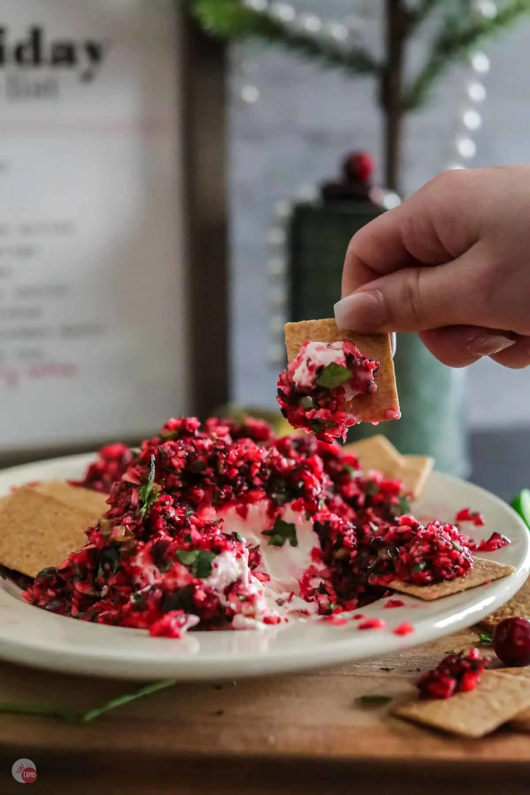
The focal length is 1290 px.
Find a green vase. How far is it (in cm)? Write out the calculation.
Pixel: (411, 357)
Opposite edges: (295, 206), (466, 476)
Apparent size = sqrt((466 - 295)^2 + (476 - 206)^2) = 320 px
Real size ≈ 20.9 cm
Distance from the camera = focal length * real size / apparent size = 1290 * 20.9 / 320 = 84.3 cm
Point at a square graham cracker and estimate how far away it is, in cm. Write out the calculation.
Pixel: (457, 584)
Opposite edges: (390, 588), (514, 568)
Apparent size = sqrt((514 - 390)^2 + (588 - 568)^2) = 126 px
Real size ≈ 4.9 cm
Distance from the camera = focal length * real size / apparent size = 1290 * 4.9 / 126 = 50.2 cm
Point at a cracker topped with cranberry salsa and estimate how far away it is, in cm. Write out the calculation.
Pixel: (336, 378)
Opposite edges: (288, 361), (396, 399)
Apparent size = sqrt((396 - 288)^2 + (399 - 361)^2) = 114 px
Real size ≈ 4.8 cm
Distance from the camera = focal length * real size / apparent size = 1290 * 4.8 / 114 = 54.3 cm
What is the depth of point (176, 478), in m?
0.56
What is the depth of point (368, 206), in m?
0.83
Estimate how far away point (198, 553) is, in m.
0.50
